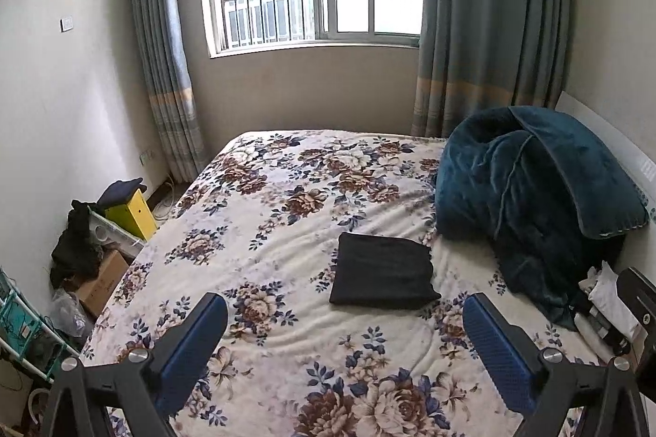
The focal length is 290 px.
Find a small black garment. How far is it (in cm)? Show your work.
Position in the image: (378, 271)
Edge pixels: (336, 268), (431, 278)
Apparent span = √((431 − 336)² + (278 − 268)²) = 96 px
Actual span ≈ 27.8 cm
Depth = focal length × actual span / apparent span = 290 × 27.8 / 96 = 84.0 cm
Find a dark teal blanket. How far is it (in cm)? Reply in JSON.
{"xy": [524, 176], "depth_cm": 82.1}
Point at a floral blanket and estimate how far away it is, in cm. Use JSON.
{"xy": [313, 399], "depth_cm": 54.4}
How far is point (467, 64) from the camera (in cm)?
129.7
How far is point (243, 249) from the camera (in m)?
0.90
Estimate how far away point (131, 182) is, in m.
1.34
